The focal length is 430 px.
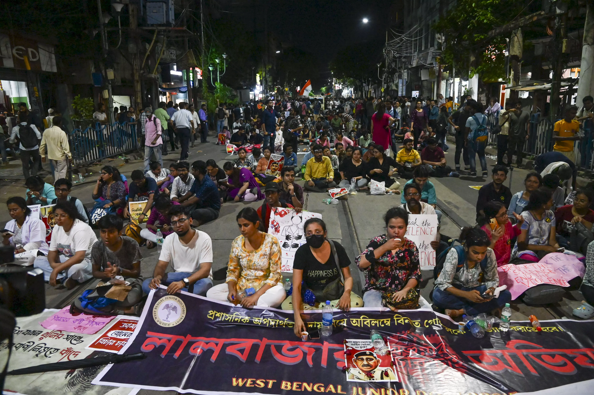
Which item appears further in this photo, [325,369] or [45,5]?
[45,5]

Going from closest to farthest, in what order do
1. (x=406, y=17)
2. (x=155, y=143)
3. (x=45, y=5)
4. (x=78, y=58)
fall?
(x=155, y=143), (x=45, y=5), (x=78, y=58), (x=406, y=17)

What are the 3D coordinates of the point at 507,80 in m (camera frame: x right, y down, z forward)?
(10.24, -5.67, 21.00)

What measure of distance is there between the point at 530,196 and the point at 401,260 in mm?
2467

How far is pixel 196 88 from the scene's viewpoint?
35.8m

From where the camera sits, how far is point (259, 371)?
3.79 meters

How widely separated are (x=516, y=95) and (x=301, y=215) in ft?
61.5

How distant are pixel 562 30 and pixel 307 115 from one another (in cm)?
1442

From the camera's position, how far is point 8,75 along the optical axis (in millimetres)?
15299

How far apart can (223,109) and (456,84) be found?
783 inches

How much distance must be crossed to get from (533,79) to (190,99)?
2265 centimetres

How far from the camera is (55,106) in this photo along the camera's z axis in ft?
61.0

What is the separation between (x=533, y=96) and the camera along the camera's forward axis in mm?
21357

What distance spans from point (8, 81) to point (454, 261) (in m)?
17.1

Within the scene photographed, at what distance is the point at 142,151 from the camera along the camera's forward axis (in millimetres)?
18314

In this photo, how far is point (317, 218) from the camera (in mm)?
4703

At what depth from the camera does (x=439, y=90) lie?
37841 millimetres

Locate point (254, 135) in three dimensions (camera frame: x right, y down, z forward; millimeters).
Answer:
(-1592, -2324, 16297)

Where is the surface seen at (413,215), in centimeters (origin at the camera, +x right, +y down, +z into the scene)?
(166, 26, 614)

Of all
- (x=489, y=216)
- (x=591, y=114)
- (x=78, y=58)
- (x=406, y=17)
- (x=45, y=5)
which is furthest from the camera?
(x=406, y=17)

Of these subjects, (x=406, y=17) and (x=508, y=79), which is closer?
(x=508, y=79)

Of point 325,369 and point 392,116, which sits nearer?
point 325,369

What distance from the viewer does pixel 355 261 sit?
15.9ft
